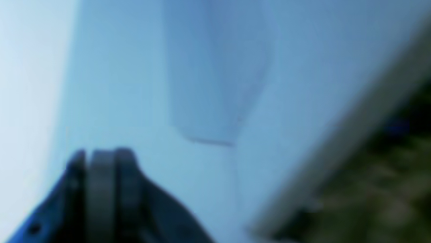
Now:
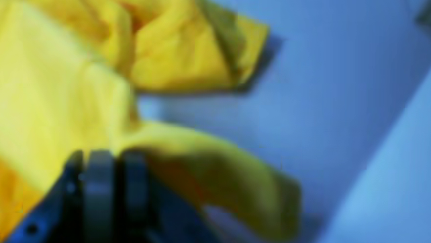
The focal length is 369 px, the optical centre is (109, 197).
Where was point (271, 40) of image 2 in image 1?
hidden
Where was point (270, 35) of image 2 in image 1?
hidden
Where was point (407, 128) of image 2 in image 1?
out of view
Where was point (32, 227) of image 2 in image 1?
on the gripper
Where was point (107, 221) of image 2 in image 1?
on the gripper
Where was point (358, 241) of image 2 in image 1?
out of view
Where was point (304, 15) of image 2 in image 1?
hidden
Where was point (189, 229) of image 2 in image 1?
on the gripper
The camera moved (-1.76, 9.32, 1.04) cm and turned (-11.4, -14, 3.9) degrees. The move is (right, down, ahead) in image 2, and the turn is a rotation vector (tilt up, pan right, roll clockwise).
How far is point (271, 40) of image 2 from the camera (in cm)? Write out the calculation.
Same point in image 1: hidden, so can't triangulate
Depth ≈ 27.2 cm
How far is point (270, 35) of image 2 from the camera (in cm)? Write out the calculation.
Same point in image 1: hidden, so can't triangulate
Depth ≈ 27.4 cm
